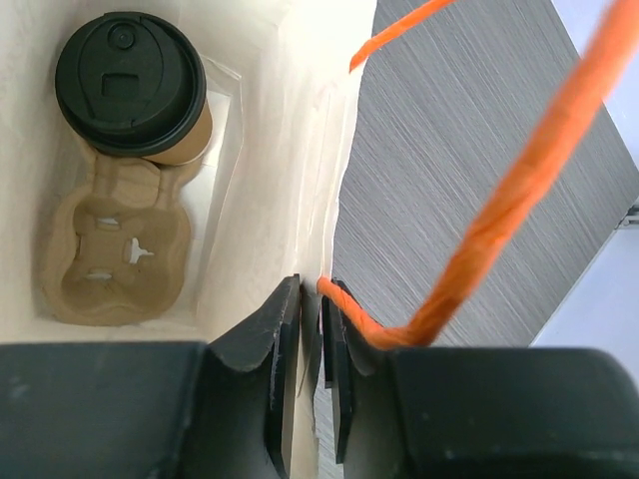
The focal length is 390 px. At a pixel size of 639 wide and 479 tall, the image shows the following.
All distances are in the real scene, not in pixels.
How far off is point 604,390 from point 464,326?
1.610ft

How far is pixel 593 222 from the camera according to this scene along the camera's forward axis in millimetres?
572

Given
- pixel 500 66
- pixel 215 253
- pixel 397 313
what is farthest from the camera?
pixel 500 66

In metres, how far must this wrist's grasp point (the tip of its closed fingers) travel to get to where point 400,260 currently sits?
0.314

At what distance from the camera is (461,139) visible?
47.5 centimetres

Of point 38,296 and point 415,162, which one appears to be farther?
point 415,162

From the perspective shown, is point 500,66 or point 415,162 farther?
point 500,66

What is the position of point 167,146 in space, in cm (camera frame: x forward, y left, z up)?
(23.4, 9.2, 5.6)

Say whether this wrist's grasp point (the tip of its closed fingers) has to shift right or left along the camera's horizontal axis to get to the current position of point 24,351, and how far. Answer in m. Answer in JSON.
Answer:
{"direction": "left", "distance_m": 0.024}

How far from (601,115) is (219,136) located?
22.08 inches

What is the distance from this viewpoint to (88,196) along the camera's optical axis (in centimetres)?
26.4

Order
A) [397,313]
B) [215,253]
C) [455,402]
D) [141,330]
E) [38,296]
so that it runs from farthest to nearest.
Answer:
[397,313] > [215,253] > [141,330] > [38,296] > [455,402]

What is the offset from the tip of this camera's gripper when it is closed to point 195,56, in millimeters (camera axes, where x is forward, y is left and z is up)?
(75, 70, 124)

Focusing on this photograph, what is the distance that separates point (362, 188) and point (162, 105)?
25.2 centimetres

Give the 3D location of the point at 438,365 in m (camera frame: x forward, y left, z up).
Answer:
(0.034, -0.010, -0.011)

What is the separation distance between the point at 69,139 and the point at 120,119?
0.080 m

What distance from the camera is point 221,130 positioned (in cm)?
32.9

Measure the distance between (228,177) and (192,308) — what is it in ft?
0.371

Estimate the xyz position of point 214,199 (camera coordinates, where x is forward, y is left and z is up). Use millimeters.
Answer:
(329, 90, 34)

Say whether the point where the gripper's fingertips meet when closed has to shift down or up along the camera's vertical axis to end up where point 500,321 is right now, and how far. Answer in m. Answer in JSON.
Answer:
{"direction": "down", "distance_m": 0.091}

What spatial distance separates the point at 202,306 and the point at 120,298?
2.40 inches

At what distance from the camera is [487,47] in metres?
0.483

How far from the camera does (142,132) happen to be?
22.1cm

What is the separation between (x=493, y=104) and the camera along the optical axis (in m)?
0.491

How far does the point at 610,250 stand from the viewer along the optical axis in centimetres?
59.9

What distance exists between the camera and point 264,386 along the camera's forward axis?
0.190ft

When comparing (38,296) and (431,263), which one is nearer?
(38,296)
